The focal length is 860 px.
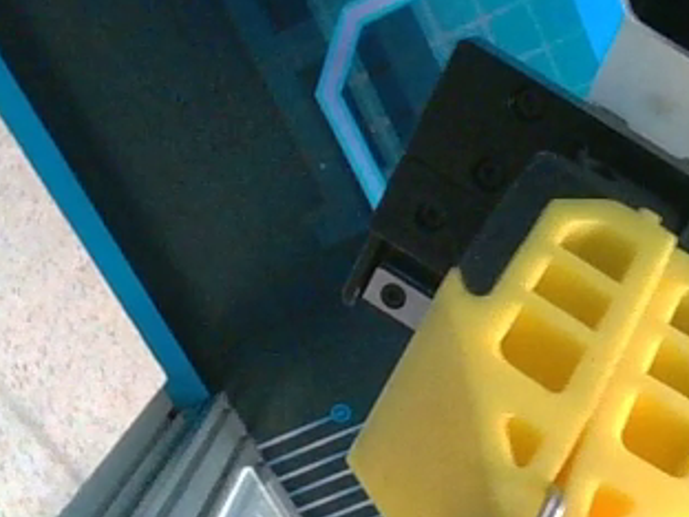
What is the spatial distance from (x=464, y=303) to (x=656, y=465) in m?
0.034

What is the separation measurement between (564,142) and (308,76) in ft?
1.793

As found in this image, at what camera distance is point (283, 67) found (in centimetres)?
68.1

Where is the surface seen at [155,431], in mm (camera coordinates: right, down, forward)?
(-140, 131, 665)

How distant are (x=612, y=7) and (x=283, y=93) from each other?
25.6 cm

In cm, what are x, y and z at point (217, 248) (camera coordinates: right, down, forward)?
(-10.2, -0.7, 73.3)

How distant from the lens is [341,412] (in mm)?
759

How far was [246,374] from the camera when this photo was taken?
76.3cm

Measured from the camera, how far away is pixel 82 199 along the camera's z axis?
727 millimetres

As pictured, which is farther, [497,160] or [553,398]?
[497,160]

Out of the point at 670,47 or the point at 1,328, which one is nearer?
the point at 670,47

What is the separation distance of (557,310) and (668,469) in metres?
0.026

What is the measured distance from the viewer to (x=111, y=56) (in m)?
0.702

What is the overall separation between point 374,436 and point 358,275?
0.073 metres

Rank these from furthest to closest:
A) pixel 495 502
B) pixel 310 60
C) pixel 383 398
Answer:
1. pixel 310 60
2. pixel 383 398
3. pixel 495 502

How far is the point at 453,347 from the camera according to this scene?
4.24 inches

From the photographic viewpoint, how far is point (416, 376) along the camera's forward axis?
11.2 centimetres

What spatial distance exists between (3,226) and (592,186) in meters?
0.539

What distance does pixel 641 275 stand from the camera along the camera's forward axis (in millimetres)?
120

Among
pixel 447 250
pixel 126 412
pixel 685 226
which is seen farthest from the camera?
pixel 126 412

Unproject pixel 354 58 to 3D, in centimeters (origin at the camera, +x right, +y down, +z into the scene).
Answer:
(1.0, -15.0, 67.0)

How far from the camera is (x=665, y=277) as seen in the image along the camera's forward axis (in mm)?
123
